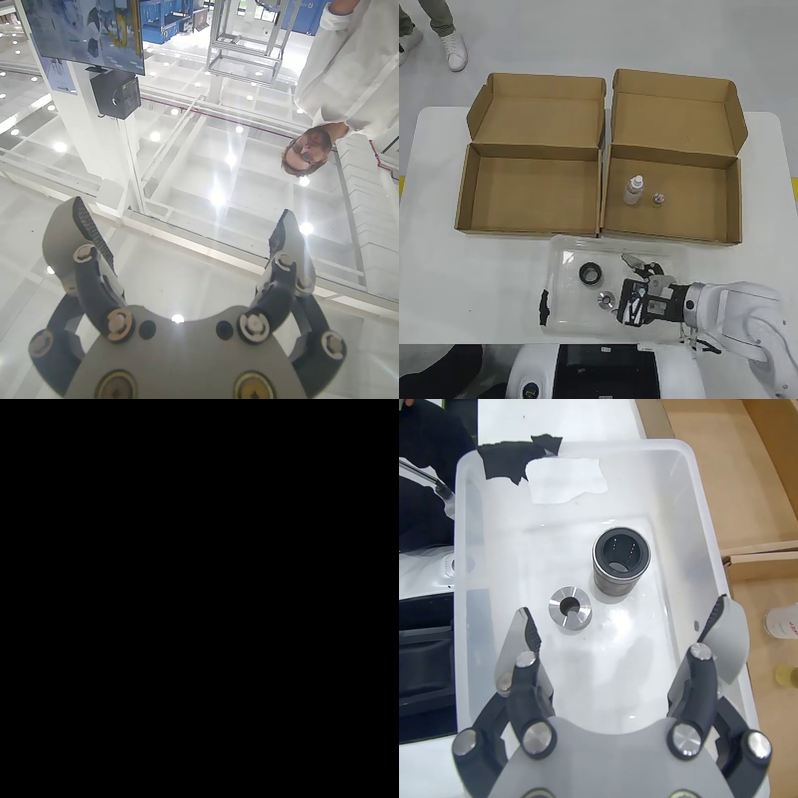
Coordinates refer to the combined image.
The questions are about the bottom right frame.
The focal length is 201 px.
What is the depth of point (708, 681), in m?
0.076
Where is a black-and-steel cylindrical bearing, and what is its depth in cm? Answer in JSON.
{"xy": [620, 560], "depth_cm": 21.8}
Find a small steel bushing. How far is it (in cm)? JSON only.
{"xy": [569, 606], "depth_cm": 19.3}
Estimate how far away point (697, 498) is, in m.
0.162
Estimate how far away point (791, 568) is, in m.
0.225
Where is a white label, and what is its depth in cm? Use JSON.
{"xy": [565, 478], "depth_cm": 18.7}
